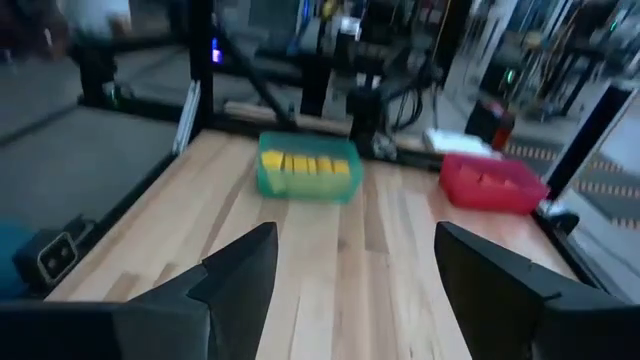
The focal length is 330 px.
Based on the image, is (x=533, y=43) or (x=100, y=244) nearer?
(x=100, y=244)

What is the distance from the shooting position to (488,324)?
7.7 centimetres

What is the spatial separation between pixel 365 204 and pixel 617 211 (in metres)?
3.020

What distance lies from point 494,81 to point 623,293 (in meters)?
4.641

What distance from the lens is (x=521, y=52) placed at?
4185mm

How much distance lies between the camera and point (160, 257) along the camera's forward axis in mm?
424

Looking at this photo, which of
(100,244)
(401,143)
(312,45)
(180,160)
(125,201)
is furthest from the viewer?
(312,45)

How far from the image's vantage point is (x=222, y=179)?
0.591 m

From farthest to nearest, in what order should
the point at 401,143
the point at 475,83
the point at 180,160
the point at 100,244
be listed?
the point at 475,83, the point at 401,143, the point at 180,160, the point at 100,244

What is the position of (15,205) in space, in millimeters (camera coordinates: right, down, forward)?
(-1278, 97, 1327)

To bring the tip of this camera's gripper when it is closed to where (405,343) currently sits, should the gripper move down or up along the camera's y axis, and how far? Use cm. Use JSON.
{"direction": "down", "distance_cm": 17.3}

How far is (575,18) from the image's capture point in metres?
3.787

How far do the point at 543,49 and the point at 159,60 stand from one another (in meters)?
4.719

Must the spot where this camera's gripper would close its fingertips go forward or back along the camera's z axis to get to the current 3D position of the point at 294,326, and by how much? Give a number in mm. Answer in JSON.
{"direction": "forward", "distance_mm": 267}

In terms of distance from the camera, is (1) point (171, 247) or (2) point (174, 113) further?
(2) point (174, 113)

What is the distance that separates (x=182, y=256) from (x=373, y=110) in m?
0.456

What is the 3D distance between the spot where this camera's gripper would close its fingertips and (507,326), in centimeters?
5.1

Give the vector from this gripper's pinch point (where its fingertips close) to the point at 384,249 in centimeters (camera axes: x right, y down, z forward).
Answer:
(8.5, 8.8, 40.2)

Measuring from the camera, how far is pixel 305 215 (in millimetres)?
548

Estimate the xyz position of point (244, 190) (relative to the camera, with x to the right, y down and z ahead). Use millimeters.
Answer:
(-141, 15, 574)

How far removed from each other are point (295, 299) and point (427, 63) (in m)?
0.410

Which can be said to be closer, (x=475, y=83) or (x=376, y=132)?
(x=376, y=132)

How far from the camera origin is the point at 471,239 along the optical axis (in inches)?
3.52

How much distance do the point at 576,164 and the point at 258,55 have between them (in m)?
2.294

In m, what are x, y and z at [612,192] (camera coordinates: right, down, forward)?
(2.548, 0.092, 2.834)

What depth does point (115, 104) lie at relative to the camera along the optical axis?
0.734 meters

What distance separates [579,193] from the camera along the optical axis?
274.6 cm
